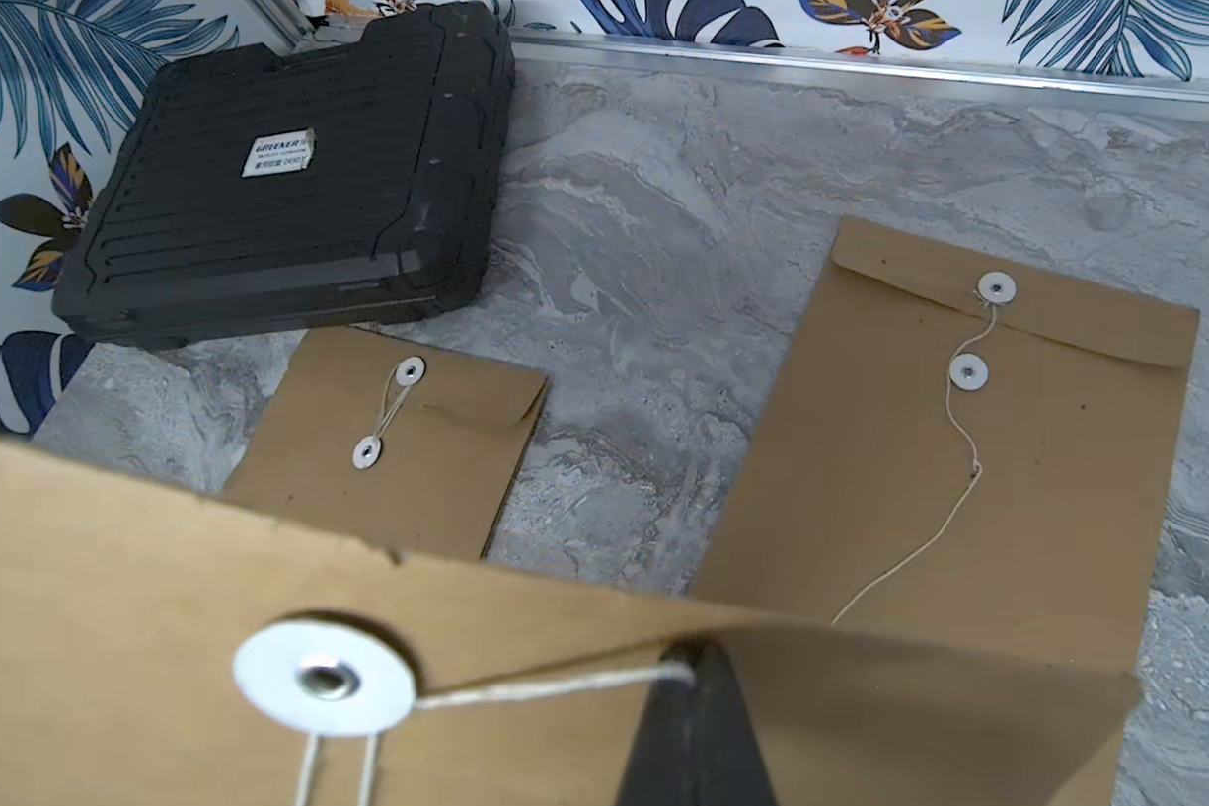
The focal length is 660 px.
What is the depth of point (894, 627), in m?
0.390
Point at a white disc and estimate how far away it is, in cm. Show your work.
Pixel: (317, 675)
Endpoints: (233, 662), (415, 694)
Size in the image = √((415 − 233)² + (694 − 662)²) = 185 px
True size ≈ 2.5 cm
Depth = focal length × true size / size in the image = 660 × 2.5 / 185 = 8.9 cm
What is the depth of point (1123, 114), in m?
0.514
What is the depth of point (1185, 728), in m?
0.345
